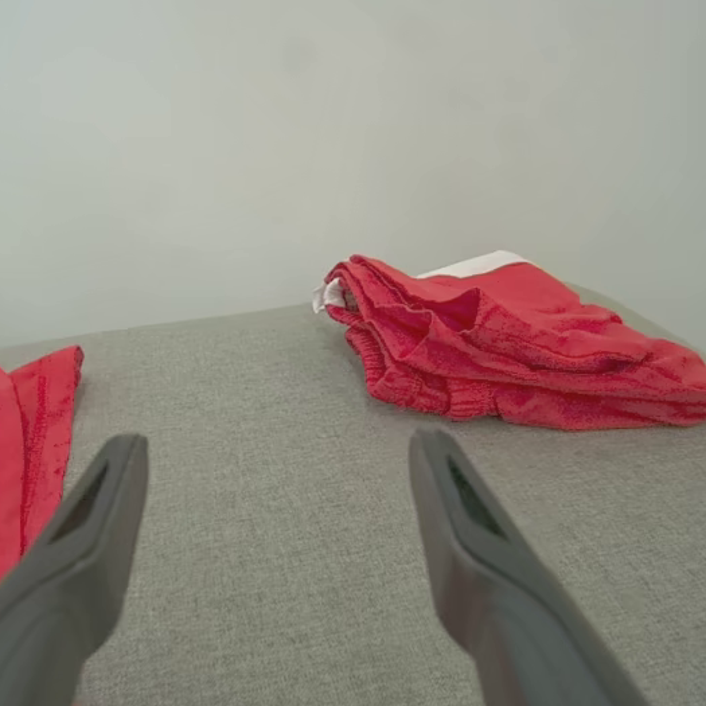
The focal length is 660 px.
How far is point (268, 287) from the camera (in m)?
0.599
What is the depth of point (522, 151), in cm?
58.1
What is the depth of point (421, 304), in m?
0.299
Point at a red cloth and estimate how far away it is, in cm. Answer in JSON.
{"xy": [482, 344], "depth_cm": 27.2}
